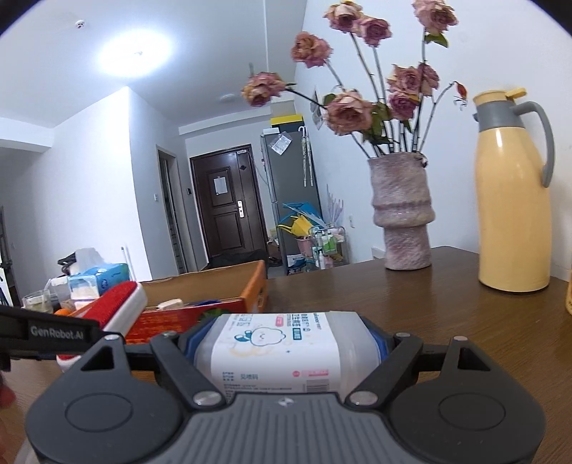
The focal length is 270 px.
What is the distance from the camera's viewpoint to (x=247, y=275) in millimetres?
527

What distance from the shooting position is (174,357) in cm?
7.3

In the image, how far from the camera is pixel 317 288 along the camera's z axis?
517 mm

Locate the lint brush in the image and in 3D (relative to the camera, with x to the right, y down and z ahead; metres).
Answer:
(121, 303), at (-0.150, 0.041, 0.205)

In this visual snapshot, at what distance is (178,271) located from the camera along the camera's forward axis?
3.566 meters

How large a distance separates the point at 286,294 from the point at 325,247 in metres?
1.516

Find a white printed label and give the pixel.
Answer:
(279, 351)

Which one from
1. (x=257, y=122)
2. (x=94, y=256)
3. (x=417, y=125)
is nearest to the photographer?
(x=417, y=125)

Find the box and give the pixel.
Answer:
(255, 285)

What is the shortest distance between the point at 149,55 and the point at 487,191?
295.2 cm

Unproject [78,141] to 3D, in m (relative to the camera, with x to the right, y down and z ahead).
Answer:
(-2.565, -1.425, 2.272)

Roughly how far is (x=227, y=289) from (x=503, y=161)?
0.548 metres

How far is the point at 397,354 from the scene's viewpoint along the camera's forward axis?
0.078 m

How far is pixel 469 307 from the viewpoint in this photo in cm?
30.4

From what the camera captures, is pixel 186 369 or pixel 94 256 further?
pixel 94 256

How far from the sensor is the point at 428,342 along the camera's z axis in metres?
0.258

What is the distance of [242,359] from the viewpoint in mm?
92

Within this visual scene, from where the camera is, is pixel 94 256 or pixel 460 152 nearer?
pixel 94 256

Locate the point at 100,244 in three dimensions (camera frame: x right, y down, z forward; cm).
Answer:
(-215.7, -15.6, 253.1)

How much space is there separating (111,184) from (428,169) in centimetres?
299.6
